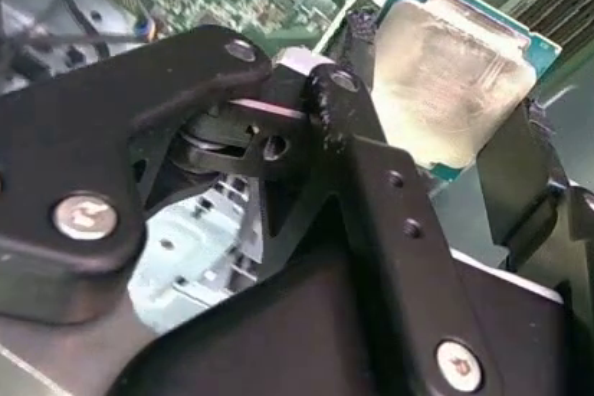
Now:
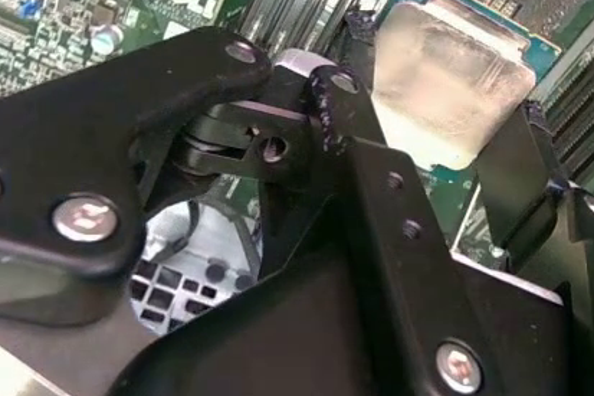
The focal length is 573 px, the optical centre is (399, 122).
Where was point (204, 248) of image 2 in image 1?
hidden
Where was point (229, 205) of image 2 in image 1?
hidden
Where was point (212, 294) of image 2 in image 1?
hidden
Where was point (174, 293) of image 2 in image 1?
hidden
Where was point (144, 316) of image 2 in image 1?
hidden
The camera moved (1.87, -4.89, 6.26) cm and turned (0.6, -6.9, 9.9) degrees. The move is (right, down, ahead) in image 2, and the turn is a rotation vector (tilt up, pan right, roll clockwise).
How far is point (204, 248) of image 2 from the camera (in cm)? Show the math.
Same point in image 1: hidden, so can't triangulate
Depth by eye ≈ 30.2 cm
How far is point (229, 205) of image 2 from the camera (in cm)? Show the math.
Same point in image 1: hidden, so can't triangulate
Depth by eye ≈ 25.4 cm
